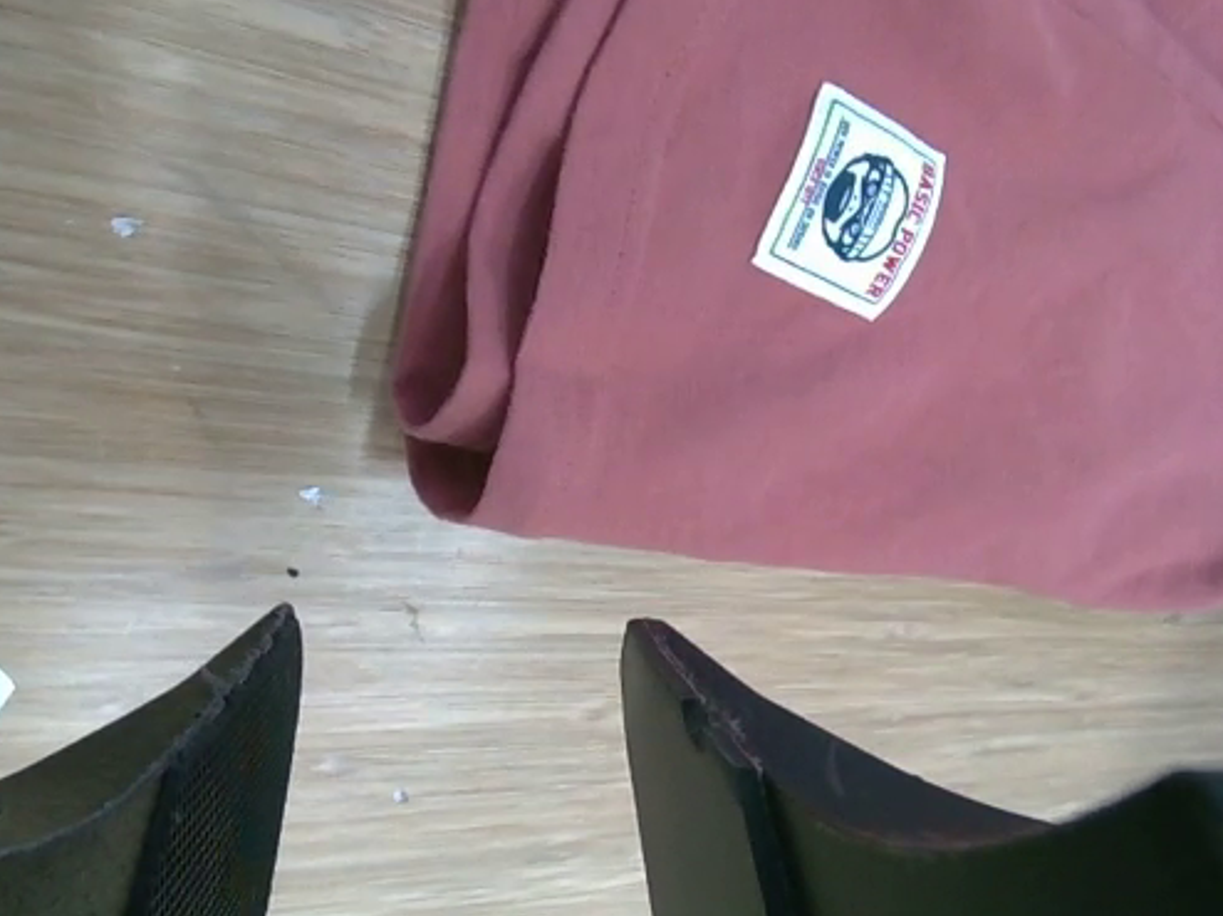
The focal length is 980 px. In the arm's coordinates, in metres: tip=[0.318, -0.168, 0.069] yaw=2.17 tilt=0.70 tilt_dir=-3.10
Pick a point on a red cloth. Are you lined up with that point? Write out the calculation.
Red cloth: pixel (1050, 419)
Where the gripper would land if lowered straight down: (356, 524)
Error right in the picture ~ 0.206 m
Error up in the picture ~ 0.006 m
Picture right, in the arm's axes = (cos(yaw), sin(yaw)) = (cos(2.17), sin(2.17)) = (-0.564, 0.826)
Picture up, in the arm's axes = (-sin(yaw), cos(yaw)) = (-0.826, -0.564)
Move = error right * picture right + error up * picture up = 0.206 * (-0.564, 0.826) + 0.006 * (-0.826, -0.564) = (-0.121, 0.167) m
Target = tip + move = (0.318, -0.168) + (-0.121, 0.167) = (0.197, -0.001) m
Length of the move = sqrt((-0.121)**2 + 0.167**2) = 0.206 m
Lined up (within 0.02 m)? 0.206 >= 0.02, so no
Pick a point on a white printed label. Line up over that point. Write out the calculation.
White printed label: pixel (847, 231)
Where the gripper would land if lowered straight down: (356, 524)
Error right in the picture ~ 0.114 m
Error up in the picture ~ 0.058 m
Picture right, in the arm's axes = (cos(yaw), sin(yaw)) = (cos(2.17), sin(2.17)) = (-0.564, 0.826)
Picture up, in the arm's axes = (-sin(yaw), cos(yaw)) = (-0.826, -0.564)
Move = error right * picture right + error up * picture up = 0.114 * (-0.564, 0.826) + 0.058 * (-0.826, -0.564) = (-0.112, 0.061) m
Target = tip + move = (0.318, -0.168) + (-0.112, 0.061) = (0.206, -0.107) m
Length of the move = sqrt((-0.112)**2 + 0.061**2) = 0.128 m
Already lined up (within 0.02 m)? 0.128 >= 0.02, so no
